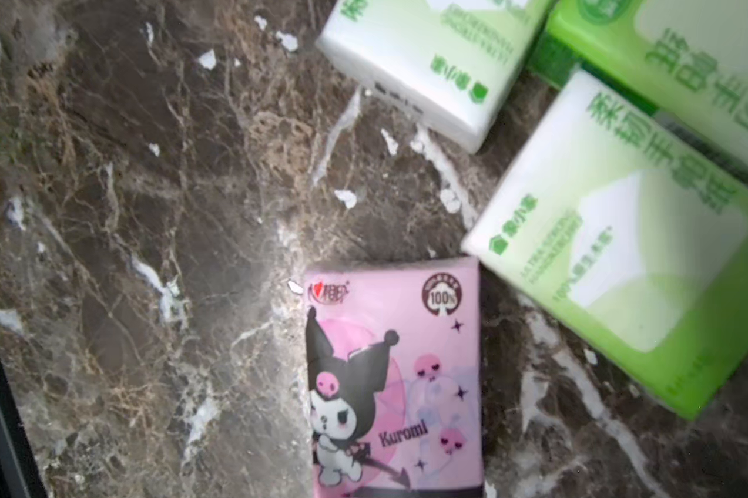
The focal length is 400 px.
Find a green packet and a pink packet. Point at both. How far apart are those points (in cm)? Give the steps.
Green packet: at (645, 248), depth ≈ 9.7 cm
Pink packet: at (394, 319), depth ≈ 10.9 cm
Difference across the image ≈ 6.5 cm
Depth difference = 10.9 − 9.7 = 1.2 cm
Straight-line distance = √(difference across the image² + depth difference²) = √(6.5² + 1.2²) = 6.6 cm
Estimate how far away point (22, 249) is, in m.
0.16
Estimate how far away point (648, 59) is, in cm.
9.5
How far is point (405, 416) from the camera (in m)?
0.11
